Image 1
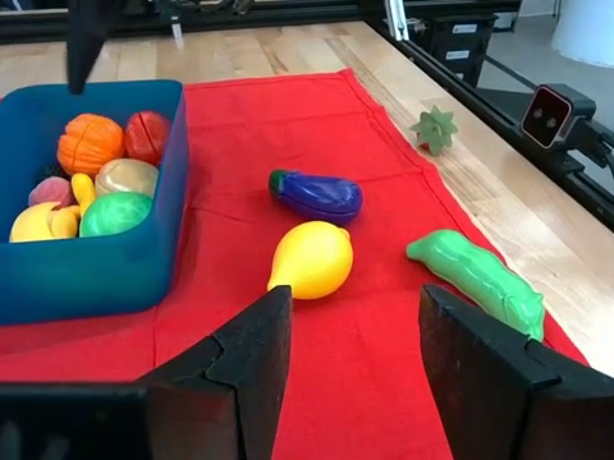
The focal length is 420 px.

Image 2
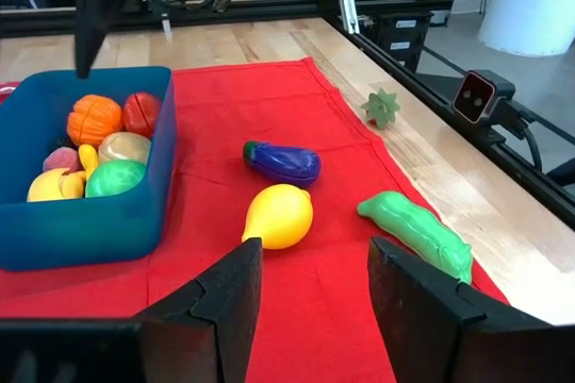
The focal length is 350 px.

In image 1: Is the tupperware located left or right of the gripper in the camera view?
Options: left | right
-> left
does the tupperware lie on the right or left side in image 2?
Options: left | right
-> left
